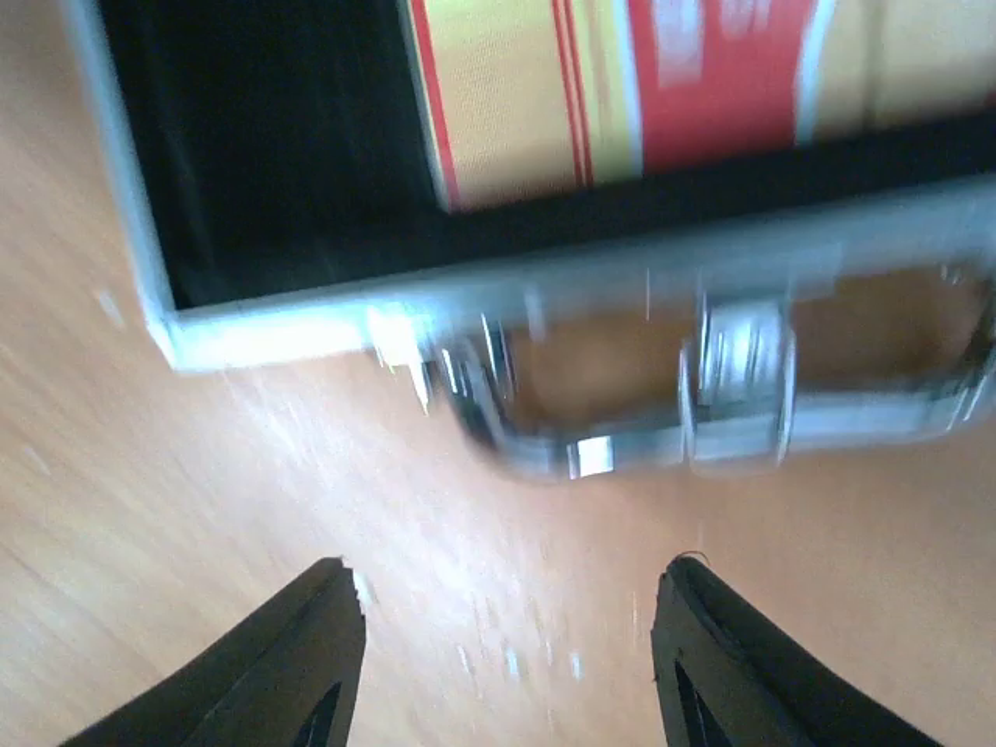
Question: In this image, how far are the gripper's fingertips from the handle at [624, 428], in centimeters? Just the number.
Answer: 5

